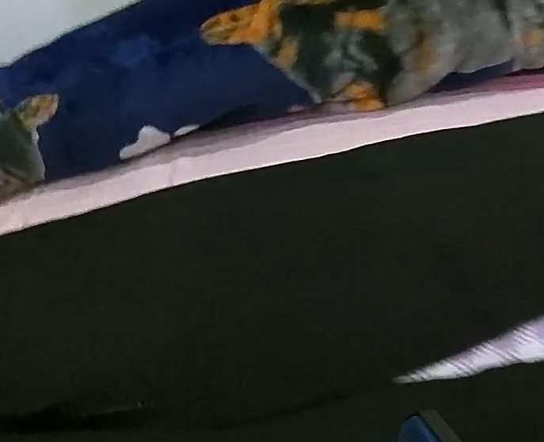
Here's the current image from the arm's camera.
Question: Which is further off, pixel column 234, row 7 or pixel column 327, row 345?
Answer: pixel column 234, row 7

Question: I need to know: is pixel column 16, row 278 nearer the camera than pixel column 163, row 10 is?
Answer: yes

Question: Is it more than 20 inches from the camera to pixel column 431, row 233?
Answer: no

Question: Find the distance between pixel column 363, row 12 and the camera. I need it in inches.
Answer: 14.4 inches

Question: how far away is pixel column 519, row 398 from the camera in this shot
I need it in inches.
Answer: 8.0 inches

